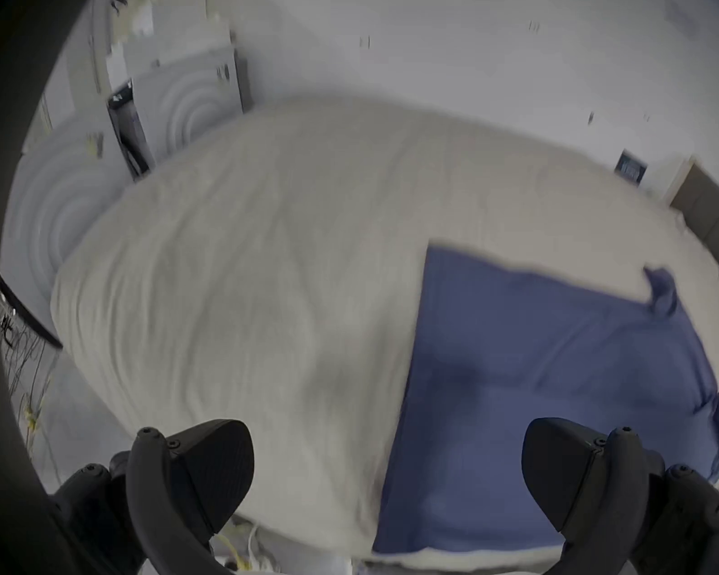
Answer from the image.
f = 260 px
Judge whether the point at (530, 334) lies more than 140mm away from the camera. Yes.
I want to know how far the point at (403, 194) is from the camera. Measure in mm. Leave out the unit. 407
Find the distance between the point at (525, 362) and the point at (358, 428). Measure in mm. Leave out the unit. 191
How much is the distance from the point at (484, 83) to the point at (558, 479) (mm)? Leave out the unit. 1181
